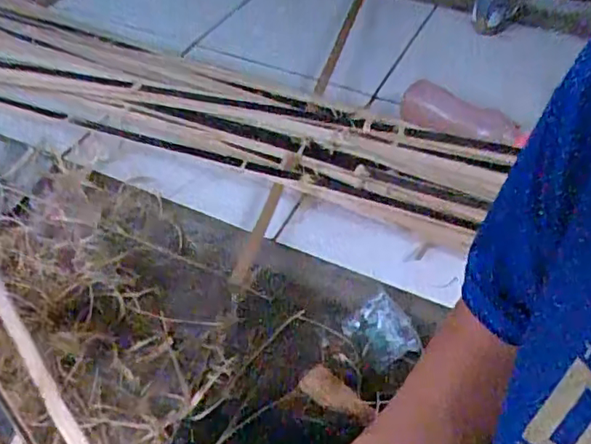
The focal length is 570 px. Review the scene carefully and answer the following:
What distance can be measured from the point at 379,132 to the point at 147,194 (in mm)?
368

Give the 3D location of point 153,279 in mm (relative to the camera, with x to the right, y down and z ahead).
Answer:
(-202, 81, 818)

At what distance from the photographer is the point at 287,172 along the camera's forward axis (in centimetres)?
84.8

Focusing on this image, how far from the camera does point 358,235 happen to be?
0.803 meters

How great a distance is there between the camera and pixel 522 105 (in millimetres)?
1321

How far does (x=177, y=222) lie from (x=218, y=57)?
423 millimetres

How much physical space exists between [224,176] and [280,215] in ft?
0.374

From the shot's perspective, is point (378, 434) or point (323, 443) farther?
point (323, 443)

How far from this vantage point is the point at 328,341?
0.763 metres

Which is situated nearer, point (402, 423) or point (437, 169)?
point (402, 423)

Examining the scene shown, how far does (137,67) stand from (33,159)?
0.246 m

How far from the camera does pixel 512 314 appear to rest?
0.390 m

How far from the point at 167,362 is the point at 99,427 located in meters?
0.114

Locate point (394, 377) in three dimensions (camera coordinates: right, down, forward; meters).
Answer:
(0.124, 0.195, 0.721)

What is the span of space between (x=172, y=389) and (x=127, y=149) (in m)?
0.399

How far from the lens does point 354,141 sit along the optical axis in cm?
84.5

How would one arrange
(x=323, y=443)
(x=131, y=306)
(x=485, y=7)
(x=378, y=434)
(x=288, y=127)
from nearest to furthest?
(x=378, y=434) → (x=323, y=443) → (x=131, y=306) → (x=288, y=127) → (x=485, y=7)

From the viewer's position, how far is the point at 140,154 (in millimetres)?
914

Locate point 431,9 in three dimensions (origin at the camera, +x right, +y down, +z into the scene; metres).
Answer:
(0.308, -0.482, 1.300)

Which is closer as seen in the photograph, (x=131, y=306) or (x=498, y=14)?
(x=131, y=306)

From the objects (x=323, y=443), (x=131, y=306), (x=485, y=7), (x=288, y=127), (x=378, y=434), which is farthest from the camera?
(x=485, y=7)

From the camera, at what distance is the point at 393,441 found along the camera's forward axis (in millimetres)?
386

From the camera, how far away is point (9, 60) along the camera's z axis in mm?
1041
